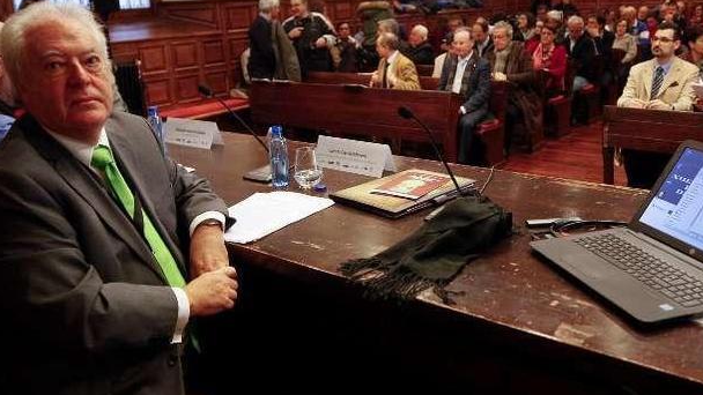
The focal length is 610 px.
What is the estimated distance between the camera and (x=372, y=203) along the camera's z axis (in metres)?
1.69

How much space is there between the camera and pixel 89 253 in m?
1.21

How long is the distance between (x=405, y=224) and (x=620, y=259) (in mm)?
531

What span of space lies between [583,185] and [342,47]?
5101mm

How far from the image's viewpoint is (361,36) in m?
7.42

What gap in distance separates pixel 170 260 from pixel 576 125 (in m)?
5.92

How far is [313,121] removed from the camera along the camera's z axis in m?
4.54

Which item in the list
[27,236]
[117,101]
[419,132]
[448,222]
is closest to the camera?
[27,236]

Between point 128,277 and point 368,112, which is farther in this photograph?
point 368,112

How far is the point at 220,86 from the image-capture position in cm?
715

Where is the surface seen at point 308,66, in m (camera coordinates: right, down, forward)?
(-0.46, -1.39, 6.44)

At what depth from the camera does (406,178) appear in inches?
75.1

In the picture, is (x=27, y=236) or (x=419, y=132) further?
(x=419, y=132)

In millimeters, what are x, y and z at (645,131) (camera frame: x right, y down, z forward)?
(1605, -362, 3256)

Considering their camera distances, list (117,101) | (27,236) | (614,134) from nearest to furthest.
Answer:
(27,236)
(117,101)
(614,134)

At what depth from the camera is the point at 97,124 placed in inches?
50.8

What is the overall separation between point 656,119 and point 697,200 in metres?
2.14

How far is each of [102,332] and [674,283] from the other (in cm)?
107

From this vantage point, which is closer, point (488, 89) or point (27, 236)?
point (27, 236)

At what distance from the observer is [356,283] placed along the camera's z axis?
1.29m

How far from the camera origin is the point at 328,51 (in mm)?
6459

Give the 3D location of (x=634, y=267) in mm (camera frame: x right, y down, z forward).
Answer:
(576, 142, 1230)

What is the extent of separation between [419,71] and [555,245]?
15.4 ft
